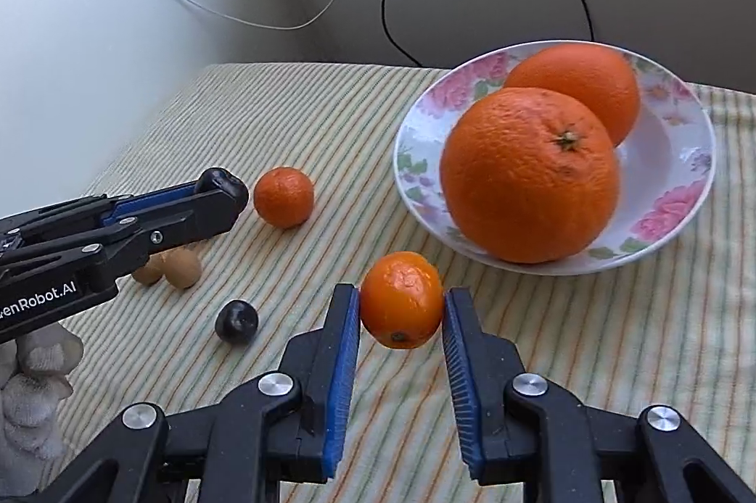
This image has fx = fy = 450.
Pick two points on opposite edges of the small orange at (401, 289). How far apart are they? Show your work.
Real size ≈ 2.8 cm
Edges: (401, 251), (401, 349)
Size in the image = 349 − 251 = 98 px
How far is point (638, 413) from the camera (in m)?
0.144
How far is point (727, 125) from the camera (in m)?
0.226
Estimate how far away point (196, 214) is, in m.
0.171
